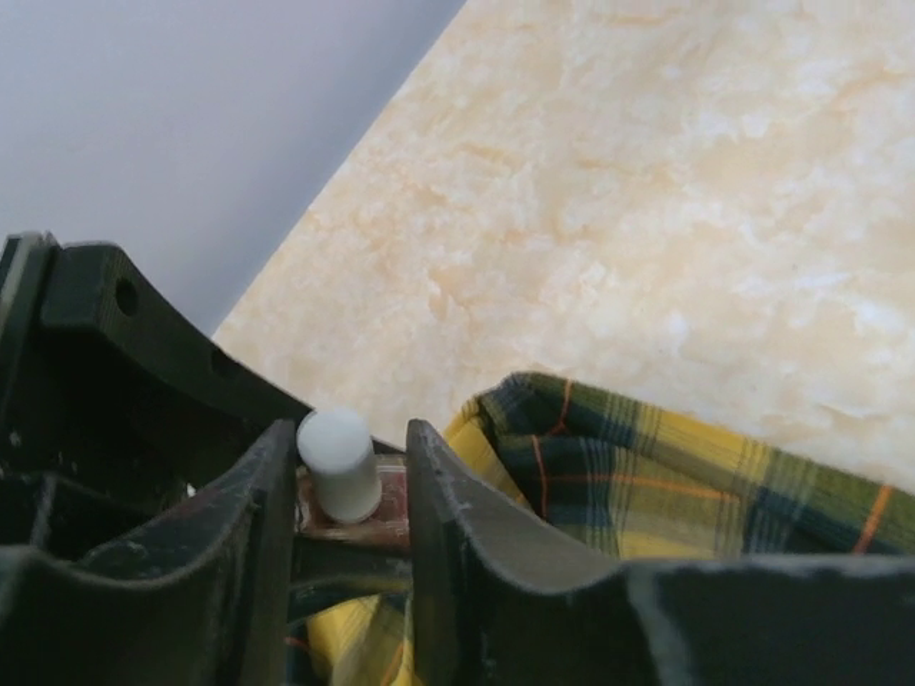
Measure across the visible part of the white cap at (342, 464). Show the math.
True size ≈ 1.3 cm
Endpoints: (311, 472), (373, 458)
Size in pixels = √((373 - 311)² + (472 - 458)²) = 64 px
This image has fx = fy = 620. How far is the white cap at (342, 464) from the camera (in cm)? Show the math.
Distance = focal length · true size / size in pixels = 620 · 1.3 / 64 = 12.6 cm
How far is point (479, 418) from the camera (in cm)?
31.1
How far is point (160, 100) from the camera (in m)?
0.547
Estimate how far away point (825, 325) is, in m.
0.310
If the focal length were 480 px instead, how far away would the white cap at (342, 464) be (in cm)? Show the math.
Distance = focal length · true size / size in pixels = 480 · 1.3 / 64 = 9.8 cm
